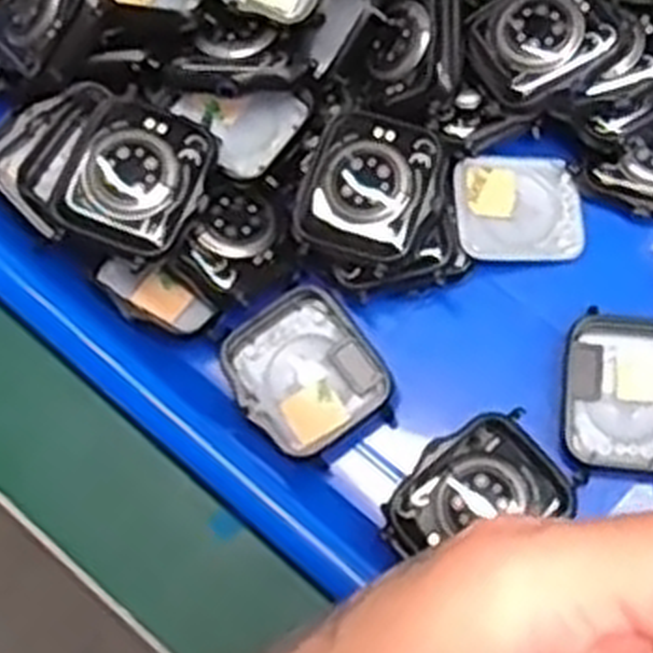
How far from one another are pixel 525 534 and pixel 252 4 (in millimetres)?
197

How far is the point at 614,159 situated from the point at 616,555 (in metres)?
0.169

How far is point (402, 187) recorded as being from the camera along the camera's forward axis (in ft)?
1.006

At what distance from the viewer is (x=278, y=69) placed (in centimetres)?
32.1

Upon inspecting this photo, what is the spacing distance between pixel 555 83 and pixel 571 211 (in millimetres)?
44

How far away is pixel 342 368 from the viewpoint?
0.322 metres

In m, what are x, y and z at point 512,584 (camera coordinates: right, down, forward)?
(0.030, 0.041, 0.180)

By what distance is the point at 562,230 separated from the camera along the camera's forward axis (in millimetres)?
324

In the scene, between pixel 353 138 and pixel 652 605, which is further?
pixel 353 138

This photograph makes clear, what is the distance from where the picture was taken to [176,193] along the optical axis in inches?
12.19

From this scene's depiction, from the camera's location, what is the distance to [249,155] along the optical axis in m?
0.330

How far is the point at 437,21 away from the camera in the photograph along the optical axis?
309 mm

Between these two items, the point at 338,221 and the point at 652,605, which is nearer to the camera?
the point at 652,605

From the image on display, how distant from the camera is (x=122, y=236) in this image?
309mm

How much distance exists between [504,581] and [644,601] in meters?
0.023

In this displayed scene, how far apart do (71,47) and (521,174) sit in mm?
137

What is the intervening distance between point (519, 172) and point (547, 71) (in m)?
0.039

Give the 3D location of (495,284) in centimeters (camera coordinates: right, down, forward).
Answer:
(5.1, -1.3, 33.1)

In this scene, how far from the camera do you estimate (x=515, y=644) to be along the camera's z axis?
7.06 inches

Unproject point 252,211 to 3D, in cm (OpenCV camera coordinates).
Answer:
(-2.1, -3.4, 32.5)
